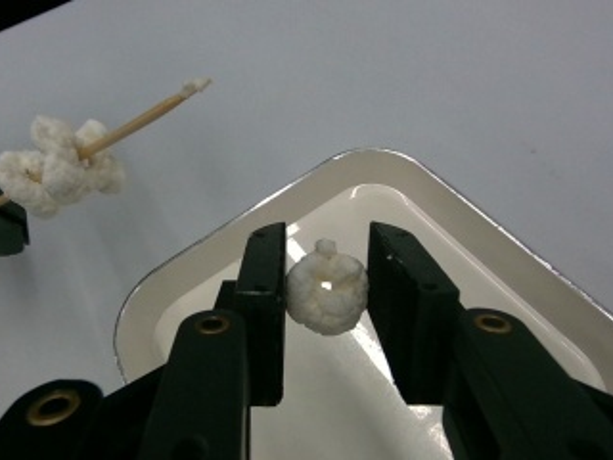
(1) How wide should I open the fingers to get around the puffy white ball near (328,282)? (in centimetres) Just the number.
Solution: 1.7
